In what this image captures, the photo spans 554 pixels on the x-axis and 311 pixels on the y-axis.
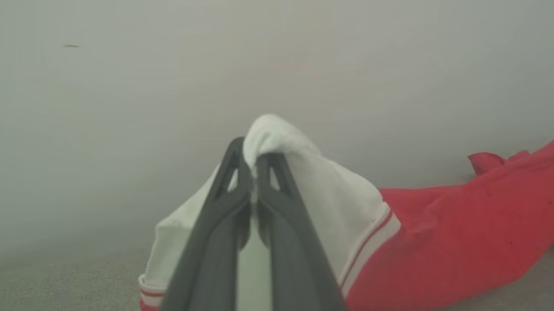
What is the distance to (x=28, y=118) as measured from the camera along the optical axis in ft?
1.235

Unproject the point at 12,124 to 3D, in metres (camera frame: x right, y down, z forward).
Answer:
(-0.309, -0.036, 0.376)

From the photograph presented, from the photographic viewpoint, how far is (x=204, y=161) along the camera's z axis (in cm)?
45.6

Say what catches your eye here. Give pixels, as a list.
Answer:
- white sleeve [329, 189]

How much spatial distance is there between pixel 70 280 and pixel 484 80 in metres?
0.571

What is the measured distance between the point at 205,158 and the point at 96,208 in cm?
16.5

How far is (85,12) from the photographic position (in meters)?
0.333

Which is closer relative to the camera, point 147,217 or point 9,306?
point 9,306

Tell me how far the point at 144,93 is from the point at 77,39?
9.1 cm

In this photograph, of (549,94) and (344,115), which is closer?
(344,115)

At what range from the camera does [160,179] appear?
0.455 meters

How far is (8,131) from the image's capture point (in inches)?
14.94

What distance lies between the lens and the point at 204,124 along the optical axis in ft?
1.409

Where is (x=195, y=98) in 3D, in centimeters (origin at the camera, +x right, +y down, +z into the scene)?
(-10.1, -7.1, 40.8)

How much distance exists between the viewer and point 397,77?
1.508 ft

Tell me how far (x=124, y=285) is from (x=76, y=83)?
0.232 m

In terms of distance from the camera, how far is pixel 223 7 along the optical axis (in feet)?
1.185
